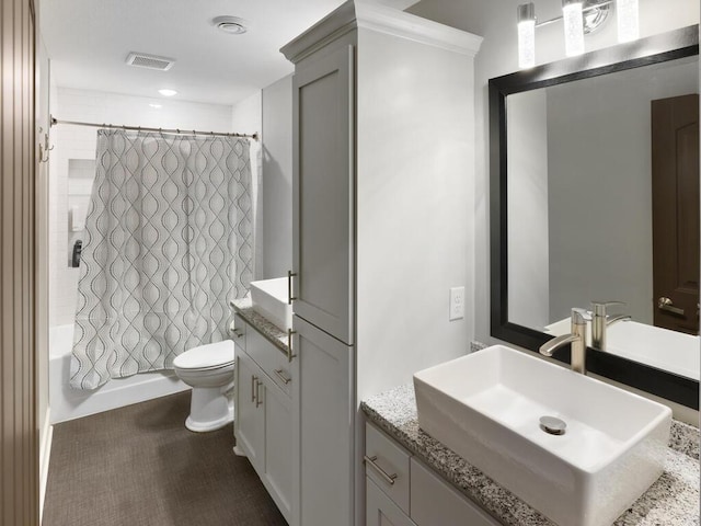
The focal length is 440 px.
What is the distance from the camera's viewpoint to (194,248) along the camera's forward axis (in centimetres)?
345

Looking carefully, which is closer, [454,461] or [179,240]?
[454,461]

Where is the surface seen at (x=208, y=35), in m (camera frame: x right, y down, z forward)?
(-0.75, -1.20, 2.31)

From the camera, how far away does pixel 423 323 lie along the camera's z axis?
1.57 metres

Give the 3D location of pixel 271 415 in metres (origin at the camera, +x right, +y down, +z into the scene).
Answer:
(-0.38, 0.73, 2.09)

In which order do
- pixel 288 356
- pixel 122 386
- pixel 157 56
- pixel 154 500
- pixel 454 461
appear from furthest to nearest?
pixel 122 386
pixel 157 56
pixel 154 500
pixel 288 356
pixel 454 461

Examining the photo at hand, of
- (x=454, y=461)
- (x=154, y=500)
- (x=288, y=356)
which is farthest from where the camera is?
(x=154, y=500)

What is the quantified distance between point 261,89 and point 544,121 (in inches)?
103

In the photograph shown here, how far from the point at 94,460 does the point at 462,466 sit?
244cm

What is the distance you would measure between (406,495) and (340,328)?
529mm

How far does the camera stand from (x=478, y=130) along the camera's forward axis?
167 cm

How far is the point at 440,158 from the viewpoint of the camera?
5.14ft

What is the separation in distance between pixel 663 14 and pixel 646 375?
96 centimetres

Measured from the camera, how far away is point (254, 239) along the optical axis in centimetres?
374

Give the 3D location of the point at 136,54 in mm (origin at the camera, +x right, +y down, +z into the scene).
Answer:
(-1282, -1249, 2627)

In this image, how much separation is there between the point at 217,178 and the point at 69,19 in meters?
1.48

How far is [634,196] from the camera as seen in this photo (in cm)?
123

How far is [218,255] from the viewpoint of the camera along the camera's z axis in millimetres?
3541

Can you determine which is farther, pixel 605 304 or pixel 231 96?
pixel 231 96

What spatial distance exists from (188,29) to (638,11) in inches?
77.8

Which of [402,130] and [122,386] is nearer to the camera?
[402,130]

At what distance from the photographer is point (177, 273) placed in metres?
3.41

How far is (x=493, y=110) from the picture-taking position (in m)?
1.59
